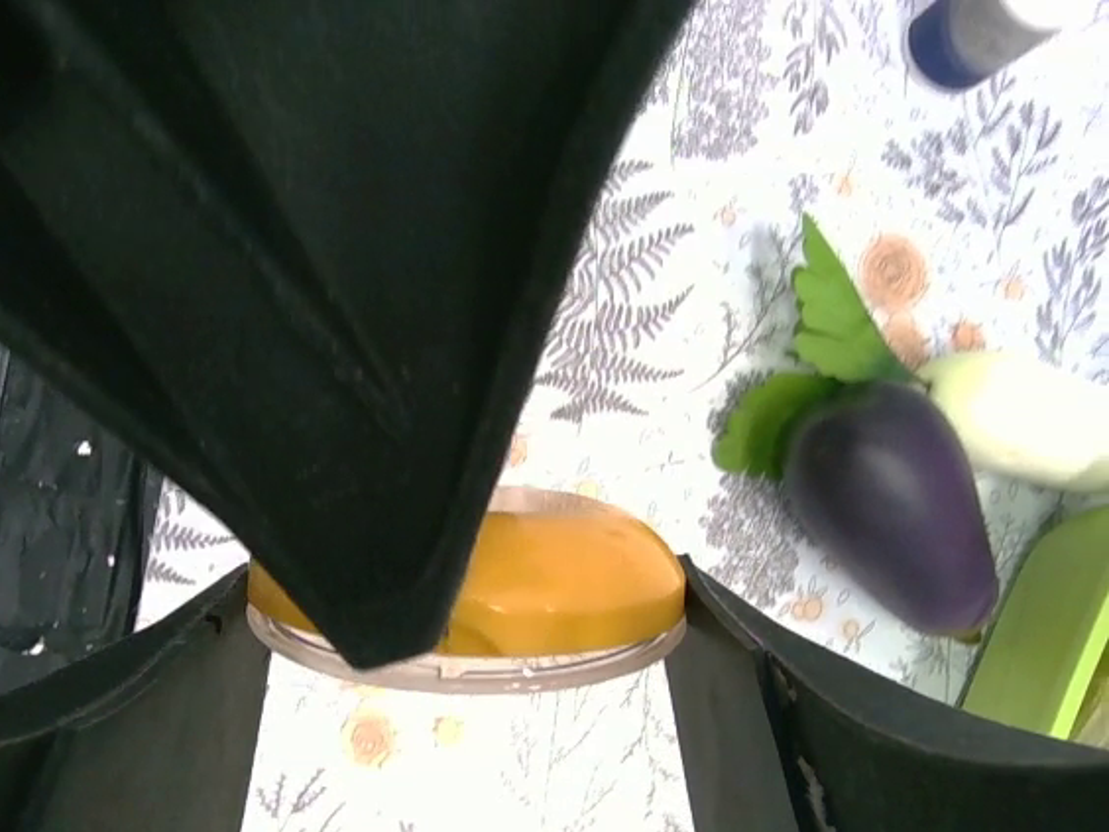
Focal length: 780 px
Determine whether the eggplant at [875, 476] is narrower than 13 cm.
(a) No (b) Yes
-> (b) Yes
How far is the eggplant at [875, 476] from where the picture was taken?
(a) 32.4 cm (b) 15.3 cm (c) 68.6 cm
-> (a) 32.4 cm
